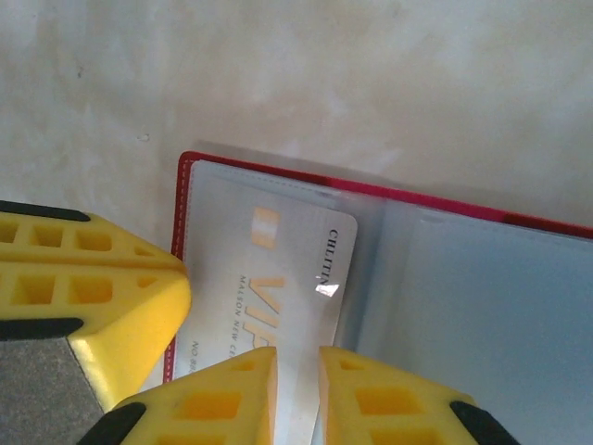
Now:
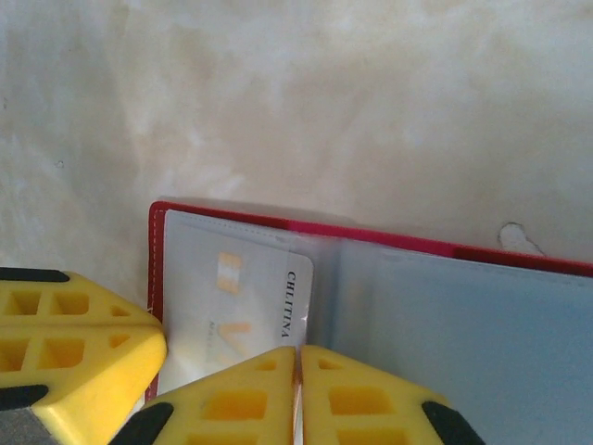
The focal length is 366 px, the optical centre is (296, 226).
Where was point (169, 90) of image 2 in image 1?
[304, 47]
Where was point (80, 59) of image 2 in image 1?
[181, 17]
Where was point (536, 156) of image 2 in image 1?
out of view
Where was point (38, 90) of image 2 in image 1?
[123, 55]
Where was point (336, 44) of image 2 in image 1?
out of view
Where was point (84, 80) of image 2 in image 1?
[185, 40]
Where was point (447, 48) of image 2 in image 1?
out of view
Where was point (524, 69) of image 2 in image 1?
out of view
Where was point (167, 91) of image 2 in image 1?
[301, 48]
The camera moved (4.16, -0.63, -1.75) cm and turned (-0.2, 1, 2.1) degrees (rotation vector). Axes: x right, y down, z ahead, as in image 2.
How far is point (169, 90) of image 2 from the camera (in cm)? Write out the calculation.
In image 1: (304, 47)
Lens distortion: small
Without the rotation = (304, 47) rotated by (0.2, -1, -2.1) degrees = (291, 45)
Parallax in x = 291 - 169 = 122 px
Pixels from centre = 291 - 296 = -5 px
Depth = (focal length · move right - pixels from centre · move ahead) / parallax = (366 · 4.16 - (-5) · (-1.75)) / 122 = (1522.56 - 8.75) / 122 = 1513.81 / 122 = 12.4 cm
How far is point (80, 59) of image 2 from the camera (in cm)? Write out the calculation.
In image 1: (181, 17)
Lens distortion: small
Without the rotation = (181, 17) rotated by (0.2, -1, -2.1) degrees = (166, 19)
Parallax in x = 166 - 80 = 86 px
Pixels from centre = 166 - 296 = -130 px
Depth = (focal length · move right - pixels from centre · move ahead) / parallax = (366 · 4.16 - (-130) · (-1.75)) / 86 = (1522.56 - 227.5) / 86 = 1295.06 / 86 = 15.1 cm
